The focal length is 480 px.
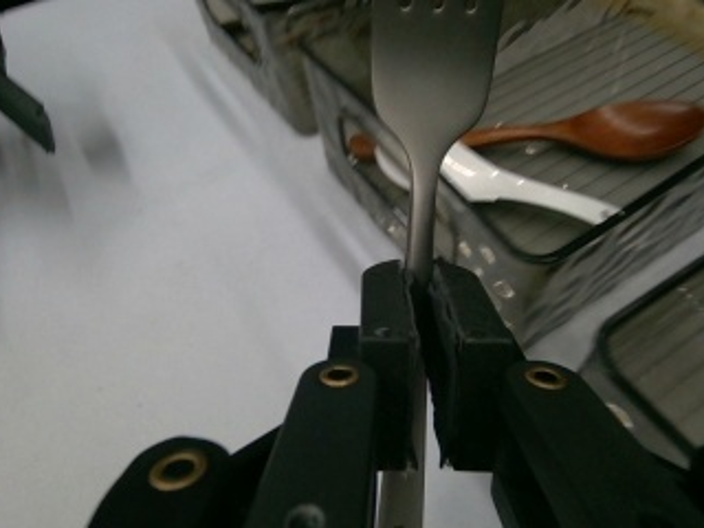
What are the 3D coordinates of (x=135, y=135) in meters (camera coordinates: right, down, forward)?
(-0.139, -0.083, 0.312)

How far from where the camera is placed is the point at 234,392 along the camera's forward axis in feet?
0.664

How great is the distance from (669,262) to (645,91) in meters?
0.125

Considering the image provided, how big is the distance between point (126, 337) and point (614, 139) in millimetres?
256

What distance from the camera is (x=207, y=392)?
0.669ft

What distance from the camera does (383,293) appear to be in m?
0.087

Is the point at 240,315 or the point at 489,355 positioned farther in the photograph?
the point at 240,315

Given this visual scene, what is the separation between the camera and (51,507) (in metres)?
0.186

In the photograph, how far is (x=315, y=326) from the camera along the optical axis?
215mm

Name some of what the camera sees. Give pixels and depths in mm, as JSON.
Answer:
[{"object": "fork", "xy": [434, 97], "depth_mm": 92}, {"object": "brown spoon", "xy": [606, 128], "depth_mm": 238}]

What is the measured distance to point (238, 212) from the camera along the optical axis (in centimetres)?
26.1

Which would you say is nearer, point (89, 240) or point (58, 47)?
point (89, 240)

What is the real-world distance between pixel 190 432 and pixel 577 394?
17.0cm

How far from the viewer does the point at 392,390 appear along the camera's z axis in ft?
0.239

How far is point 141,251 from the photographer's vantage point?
0.254 metres

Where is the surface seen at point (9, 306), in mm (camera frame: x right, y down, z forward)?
(-172, 22, 245)

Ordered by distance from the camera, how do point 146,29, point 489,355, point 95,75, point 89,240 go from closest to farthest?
point 489,355 → point 89,240 → point 95,75 → point 146,29

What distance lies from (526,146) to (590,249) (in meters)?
0.136
